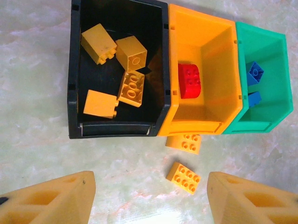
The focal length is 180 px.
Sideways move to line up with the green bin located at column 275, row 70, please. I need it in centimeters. right: 23.1 cm
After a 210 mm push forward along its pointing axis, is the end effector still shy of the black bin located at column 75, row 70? no
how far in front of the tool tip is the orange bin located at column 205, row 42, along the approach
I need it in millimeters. 289 mm
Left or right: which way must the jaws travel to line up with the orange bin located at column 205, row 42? right
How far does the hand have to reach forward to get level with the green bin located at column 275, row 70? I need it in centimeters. 27.3 cm
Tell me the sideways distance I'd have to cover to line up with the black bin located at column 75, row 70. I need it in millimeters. left: 82 mm
